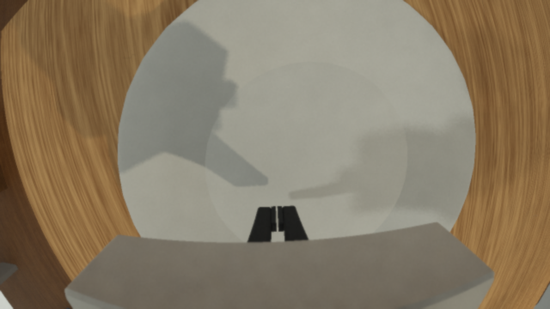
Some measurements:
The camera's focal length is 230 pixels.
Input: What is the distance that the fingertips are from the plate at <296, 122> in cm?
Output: 4.4 cm in a straight line.
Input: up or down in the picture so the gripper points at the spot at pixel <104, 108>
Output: Direction: up.
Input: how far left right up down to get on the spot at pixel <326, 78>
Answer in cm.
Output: It needs 2.5 cm right and 6.3 cm up.
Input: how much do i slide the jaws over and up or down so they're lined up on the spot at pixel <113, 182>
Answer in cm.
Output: Move 10.4 cm left and 0.6 cm up to align with the spot at pixel <113, 182>.
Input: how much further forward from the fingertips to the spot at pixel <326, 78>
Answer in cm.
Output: That'd be 1.3 cm.
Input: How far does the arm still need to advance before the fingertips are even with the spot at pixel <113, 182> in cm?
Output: Approximately 1.5 cm.
